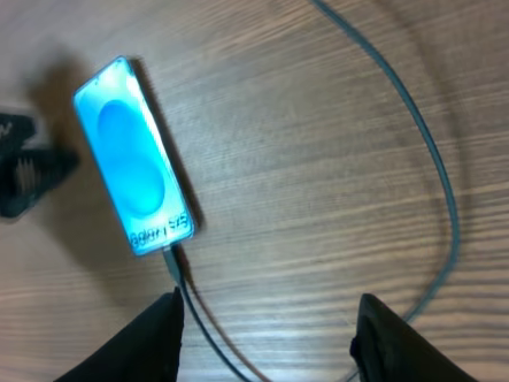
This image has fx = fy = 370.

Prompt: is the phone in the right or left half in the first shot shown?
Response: left

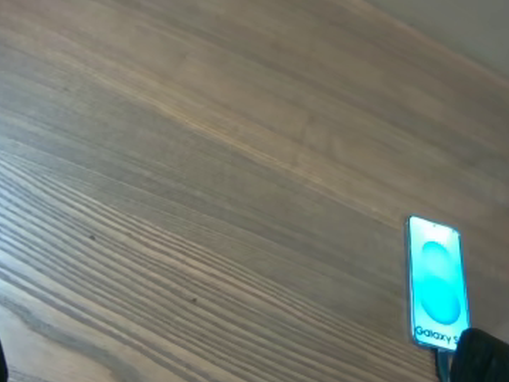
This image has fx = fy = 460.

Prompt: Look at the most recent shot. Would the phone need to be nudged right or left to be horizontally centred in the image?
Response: left

